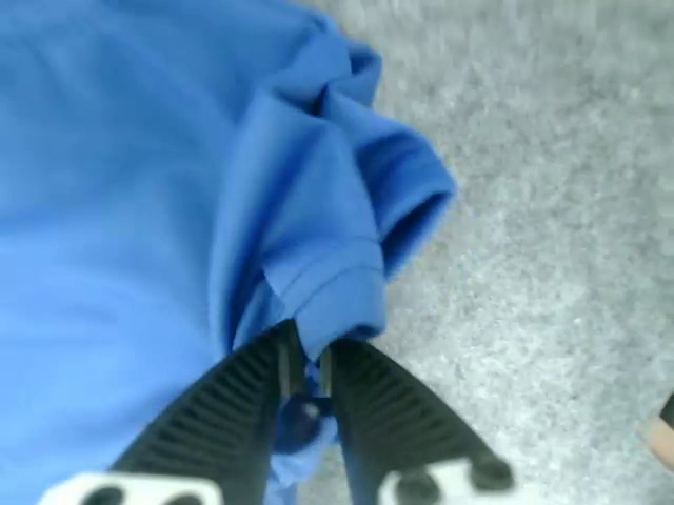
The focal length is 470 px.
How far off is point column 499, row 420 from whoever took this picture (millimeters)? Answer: 177 mm
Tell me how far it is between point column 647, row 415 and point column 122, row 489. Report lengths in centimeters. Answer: 17.9 cm
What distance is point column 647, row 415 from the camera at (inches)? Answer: 6.8 in
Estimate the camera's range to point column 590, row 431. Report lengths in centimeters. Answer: 17.6 cm
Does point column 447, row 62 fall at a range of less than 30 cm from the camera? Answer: yep
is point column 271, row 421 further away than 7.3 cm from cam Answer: yep
